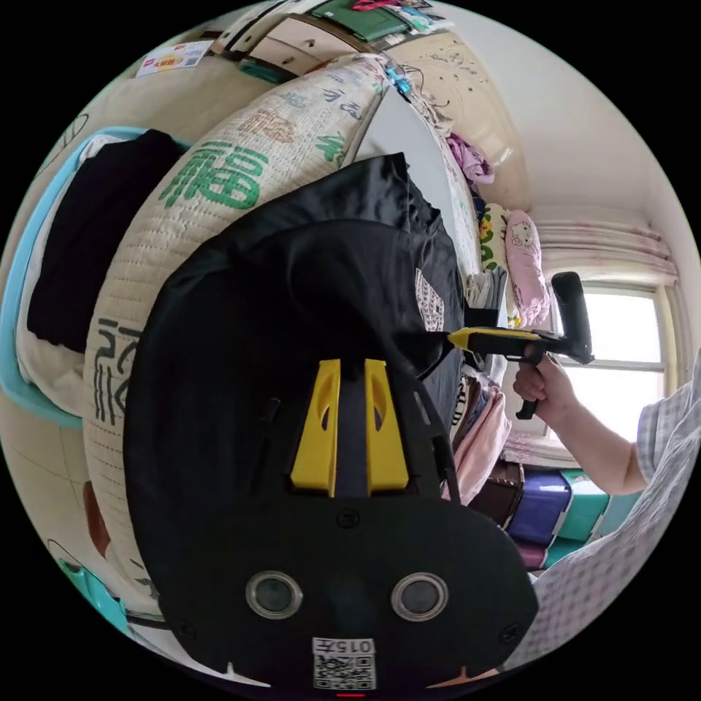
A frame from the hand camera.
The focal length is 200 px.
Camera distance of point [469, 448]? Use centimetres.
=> ~56.1 centimetres
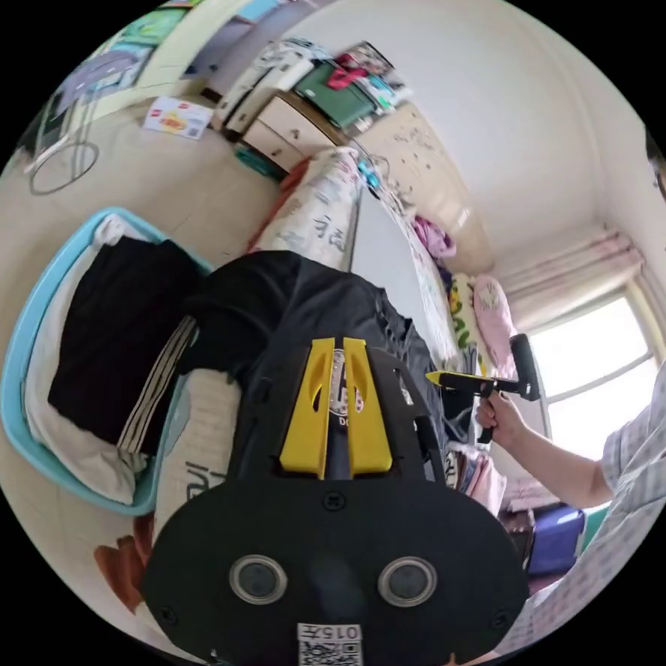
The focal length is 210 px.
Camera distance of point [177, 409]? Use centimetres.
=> ~20.8 centimetres
